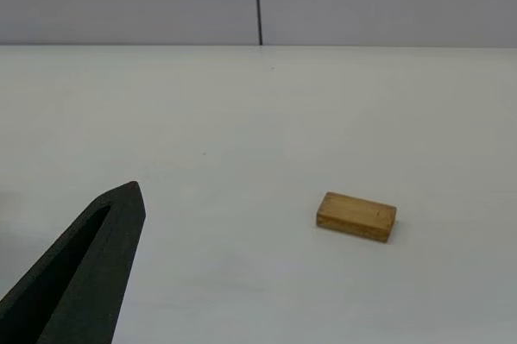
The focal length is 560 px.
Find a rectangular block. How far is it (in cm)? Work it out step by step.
Pixel: (356, 215)
Edges: (320, 207), (393, 225)
Apparent span = √((393 - 320)² + (225 - 207)²) = 75 px
Physical span ≈ 5.9 cm
Depth = focal length × physical span / apparent span = 560 × 5.9 / 75 = 44.1 cm
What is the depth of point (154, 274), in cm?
40.3
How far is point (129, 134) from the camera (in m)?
0.546
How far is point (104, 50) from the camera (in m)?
0.696
